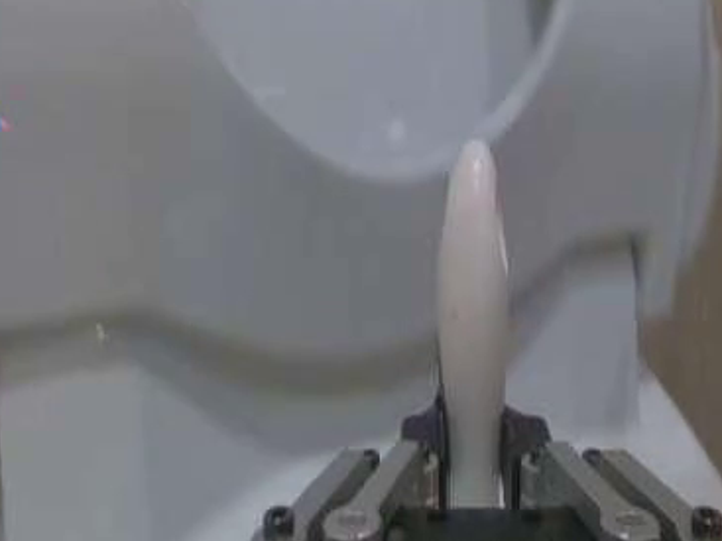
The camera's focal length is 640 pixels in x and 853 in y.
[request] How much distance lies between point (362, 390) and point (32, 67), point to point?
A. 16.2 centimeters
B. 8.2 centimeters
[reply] A. 16.2 centimeters
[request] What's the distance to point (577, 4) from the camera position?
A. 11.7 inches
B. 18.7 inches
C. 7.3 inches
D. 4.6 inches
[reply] A. 11.7 inches
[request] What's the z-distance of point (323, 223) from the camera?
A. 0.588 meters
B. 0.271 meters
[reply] B. 0.271 meters
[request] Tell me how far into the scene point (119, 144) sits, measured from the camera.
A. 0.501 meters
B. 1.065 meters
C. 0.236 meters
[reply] C. 0.236 meters
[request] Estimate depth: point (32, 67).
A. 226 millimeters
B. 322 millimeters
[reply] A. 226 millimeters
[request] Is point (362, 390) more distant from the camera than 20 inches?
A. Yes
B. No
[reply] B. No
